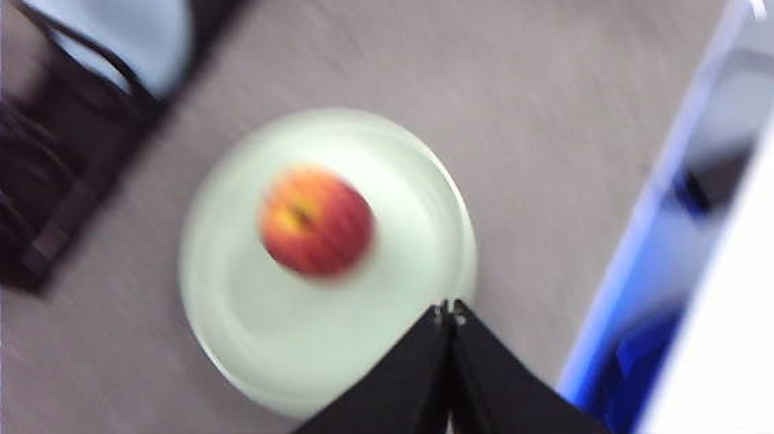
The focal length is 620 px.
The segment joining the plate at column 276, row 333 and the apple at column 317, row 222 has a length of ninety-six millimetres.
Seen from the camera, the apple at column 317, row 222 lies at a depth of three hundred eighty-six millimetres.
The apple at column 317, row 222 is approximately seventy-five millimetres in width.
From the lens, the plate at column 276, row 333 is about four hundred twenty-seven millimetres away.
